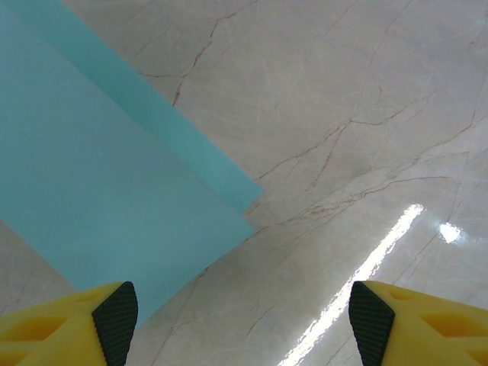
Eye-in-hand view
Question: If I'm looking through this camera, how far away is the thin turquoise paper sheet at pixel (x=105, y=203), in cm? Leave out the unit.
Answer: 14.4

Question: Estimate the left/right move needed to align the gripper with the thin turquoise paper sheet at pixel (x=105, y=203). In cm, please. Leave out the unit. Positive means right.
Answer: -6.6

